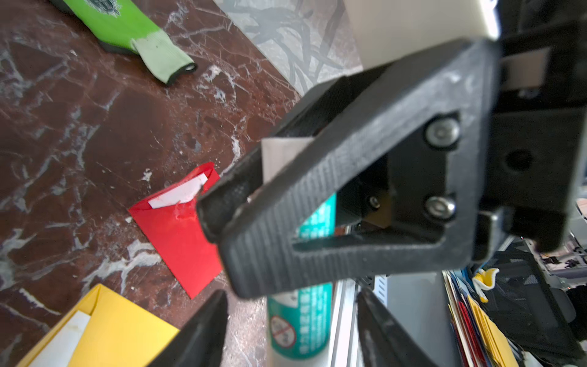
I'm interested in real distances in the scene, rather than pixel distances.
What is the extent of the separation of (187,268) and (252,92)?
0.330 meters

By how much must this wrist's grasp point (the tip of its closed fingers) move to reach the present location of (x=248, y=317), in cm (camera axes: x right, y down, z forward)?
(-5.2, 9.9, 14.7)

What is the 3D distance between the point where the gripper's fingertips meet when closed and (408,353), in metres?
0.049

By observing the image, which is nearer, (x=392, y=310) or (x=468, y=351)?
(x=392, y=310)

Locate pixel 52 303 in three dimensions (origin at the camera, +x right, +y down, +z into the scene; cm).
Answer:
(-18.8, 8.9, 16.1)

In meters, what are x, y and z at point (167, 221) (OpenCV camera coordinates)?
(-0.139, 0.041, 0.229)

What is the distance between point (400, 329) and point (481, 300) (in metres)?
0.765

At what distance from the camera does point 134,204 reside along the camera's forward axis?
218mm

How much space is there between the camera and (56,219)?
0.181m

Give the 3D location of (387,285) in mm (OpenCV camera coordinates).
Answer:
(196, 199, 424)

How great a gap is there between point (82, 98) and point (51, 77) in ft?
0.103

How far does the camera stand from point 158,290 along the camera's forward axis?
20.4cm

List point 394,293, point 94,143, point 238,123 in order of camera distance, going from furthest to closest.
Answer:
point 394,293, point 238,123, point 94,143

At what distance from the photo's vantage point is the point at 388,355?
65 mm

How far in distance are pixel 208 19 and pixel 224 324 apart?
0.533 m

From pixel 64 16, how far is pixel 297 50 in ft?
1.480

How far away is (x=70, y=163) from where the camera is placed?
0.202 meters

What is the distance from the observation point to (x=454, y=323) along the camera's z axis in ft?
1.654

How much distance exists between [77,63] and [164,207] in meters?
0.193

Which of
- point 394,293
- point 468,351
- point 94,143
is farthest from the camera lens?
point 468,351

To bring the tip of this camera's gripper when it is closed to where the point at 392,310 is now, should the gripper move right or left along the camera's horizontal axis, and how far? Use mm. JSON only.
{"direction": "right", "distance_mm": 195}

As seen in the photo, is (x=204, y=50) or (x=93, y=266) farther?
(x=204, y=50)

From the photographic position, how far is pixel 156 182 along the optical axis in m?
0.243

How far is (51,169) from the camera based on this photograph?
19.2 cm

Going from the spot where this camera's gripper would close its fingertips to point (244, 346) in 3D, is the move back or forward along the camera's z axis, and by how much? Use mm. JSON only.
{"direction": "forward", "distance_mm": 133}

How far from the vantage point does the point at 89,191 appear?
0.202 metres

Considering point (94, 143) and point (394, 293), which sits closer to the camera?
point (94, 143)
